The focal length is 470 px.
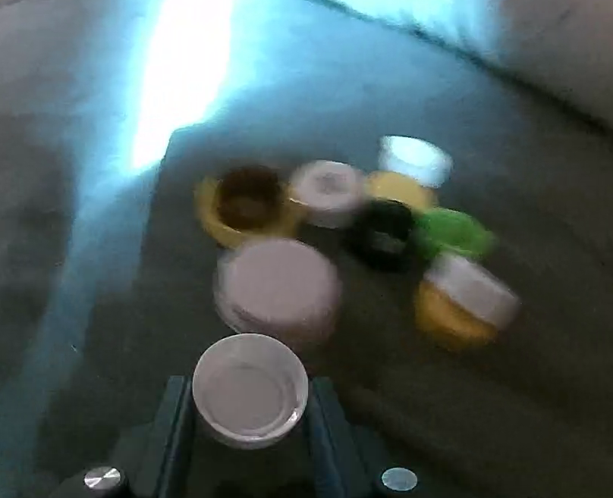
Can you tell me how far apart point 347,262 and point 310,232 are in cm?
2.1

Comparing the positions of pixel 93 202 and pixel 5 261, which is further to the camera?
pixel 93 202

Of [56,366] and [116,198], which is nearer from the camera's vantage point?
[56,366]

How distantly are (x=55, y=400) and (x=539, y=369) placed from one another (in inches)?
6.63

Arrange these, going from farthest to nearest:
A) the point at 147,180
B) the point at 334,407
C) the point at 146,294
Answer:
the point at 147,180
the point at 146,294
the point at 334,407

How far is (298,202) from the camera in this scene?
19.1 centimetres

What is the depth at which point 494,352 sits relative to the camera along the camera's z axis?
0.158 meters

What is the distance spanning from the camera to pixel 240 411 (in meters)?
0.110

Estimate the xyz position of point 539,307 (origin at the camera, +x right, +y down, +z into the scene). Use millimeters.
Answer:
(98, 23, 176)

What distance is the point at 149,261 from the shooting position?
172 millimetres

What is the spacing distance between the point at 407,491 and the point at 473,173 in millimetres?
195

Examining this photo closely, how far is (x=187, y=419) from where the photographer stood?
10.2 centimetres

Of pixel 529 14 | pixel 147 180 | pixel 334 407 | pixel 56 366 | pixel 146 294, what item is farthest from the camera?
pixel 529 14

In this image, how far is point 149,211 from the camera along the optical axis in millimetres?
192

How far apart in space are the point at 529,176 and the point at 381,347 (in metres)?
0.154

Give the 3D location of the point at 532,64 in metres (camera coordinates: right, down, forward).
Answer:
(0.187, -0.149, 0.327)

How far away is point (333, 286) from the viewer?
153mm

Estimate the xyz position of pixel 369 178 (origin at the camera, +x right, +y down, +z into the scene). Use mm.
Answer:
(31, -34, 223)

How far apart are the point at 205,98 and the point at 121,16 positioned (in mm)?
213

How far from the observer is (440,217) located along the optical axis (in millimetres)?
192

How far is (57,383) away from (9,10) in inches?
21.07

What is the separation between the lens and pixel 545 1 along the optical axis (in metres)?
0.306

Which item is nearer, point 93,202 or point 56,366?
point 56,366
